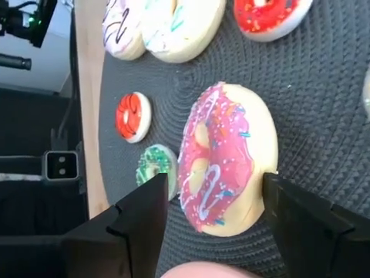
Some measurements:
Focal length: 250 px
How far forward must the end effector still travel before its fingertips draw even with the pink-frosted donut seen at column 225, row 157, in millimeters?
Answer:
7 mm
